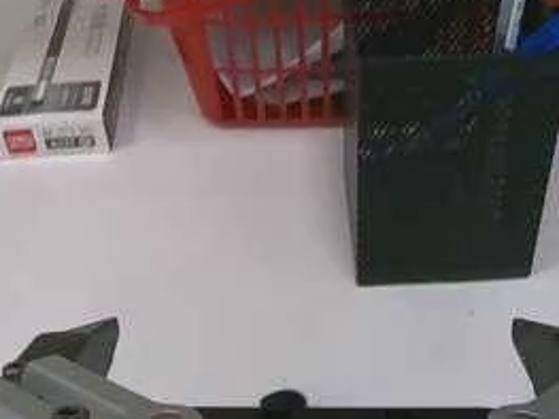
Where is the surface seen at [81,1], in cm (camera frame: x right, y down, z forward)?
(-11.9, -12.6, 49.5)

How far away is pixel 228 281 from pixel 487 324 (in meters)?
0.107

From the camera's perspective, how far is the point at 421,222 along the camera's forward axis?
32.4cm

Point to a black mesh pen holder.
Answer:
(453, 141)

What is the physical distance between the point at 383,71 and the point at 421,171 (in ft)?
0.158

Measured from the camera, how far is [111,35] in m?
0.464

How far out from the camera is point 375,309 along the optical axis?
0.340 m

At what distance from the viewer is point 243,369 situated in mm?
323

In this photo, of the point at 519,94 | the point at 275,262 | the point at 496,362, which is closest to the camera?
the point at 519,94

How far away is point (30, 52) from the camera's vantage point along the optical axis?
0.455m

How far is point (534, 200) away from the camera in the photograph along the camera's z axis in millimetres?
317

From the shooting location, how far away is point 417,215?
0.322m

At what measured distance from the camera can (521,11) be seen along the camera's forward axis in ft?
1.020

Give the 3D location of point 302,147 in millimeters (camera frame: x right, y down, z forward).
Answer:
(12, -31, 417)

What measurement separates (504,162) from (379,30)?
7.8 centimetres

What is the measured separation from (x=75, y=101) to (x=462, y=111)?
21.4 cm

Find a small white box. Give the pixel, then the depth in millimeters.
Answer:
[60,69], 440 millimeters

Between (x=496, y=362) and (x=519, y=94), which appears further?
(x=496, y=362)

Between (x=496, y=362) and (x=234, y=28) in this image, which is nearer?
(x=496, y=362)
